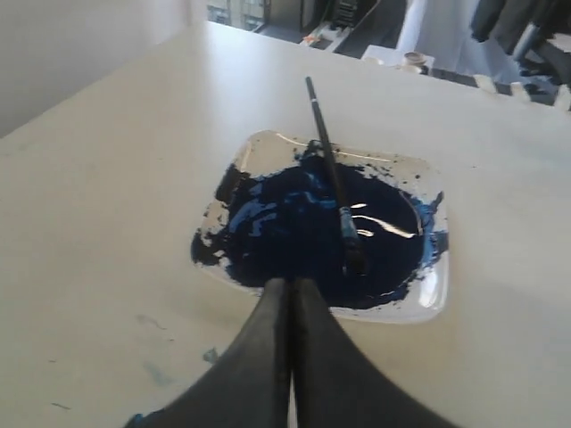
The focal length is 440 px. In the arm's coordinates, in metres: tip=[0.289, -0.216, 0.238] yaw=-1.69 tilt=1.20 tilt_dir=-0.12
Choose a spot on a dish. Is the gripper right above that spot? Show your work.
Dish: at (428, 299)
Where the gripper would land: below the image
Error right in the image: about 0.127 m
Error up in the image: about 0.158 m
Image right, in the arm's axes = (cos(yaw), sin(yaw)) = (cos(-1.69), sin(-1.69)) = (-0.119, -0.993)
Image up, in the arm's axes = (-sin(yaw), cos(yaw)) = (0.993, -0.119)
Move = error right * image right + error up * image up = 0.127 * (-0.119, -0.993) + 0.158 * (0.993, -0.119) = (0.142, -0.145) m
Goal = tip + move = (0.289, -0.216) + (0.142, -0.145) = (0.431, -0.361) m
Distance to move = sqrt(0.142^2 + (-0.145)^2) = 0.203 m
Lined up (within 0.02 m)? 0.203 >= 0.02, so no
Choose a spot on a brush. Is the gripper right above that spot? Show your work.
Brush: at (330, 170)
Where the gripper would land: below the image
Error right in the image: about 0.054 m
Error up in the image: about 0.328 m
Image right, in the arm's axes = (cos(yaw), sin(yaw)) = (cos(-1.69), sin(-1.69)) = (-0.119, -0.993)
Image up, in the arm's axes = (-sin(yaw), cos(yaw)) = (0.993, -0.119)
Move = error right * image right + error up * image up = 0.054 * (-0.119, -0.993) + 0.328 * (0.993, -0.119) = (0.319, -0.093) m
Goal = tip + move = (0.289, -0.216) + (0.319, -0.093) = (0.608, -0.309) m
Distance to move = sqrt(0.319^2 + (-0.093)^2) = 0.332 m
Lined up (within 0.02 m)? 0.332 >= 0.02, so no
